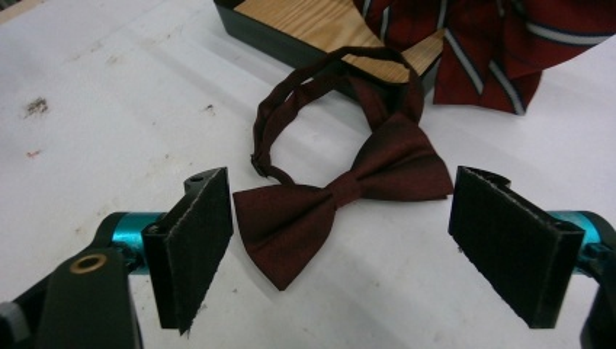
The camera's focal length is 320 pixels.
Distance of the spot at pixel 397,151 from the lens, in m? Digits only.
0.179
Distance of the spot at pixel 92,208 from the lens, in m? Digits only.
0.205
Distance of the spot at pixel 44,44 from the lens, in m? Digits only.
0.321
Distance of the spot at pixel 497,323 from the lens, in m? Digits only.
0.145
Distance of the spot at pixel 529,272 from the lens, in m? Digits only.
0.070
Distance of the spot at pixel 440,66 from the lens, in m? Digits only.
0.201
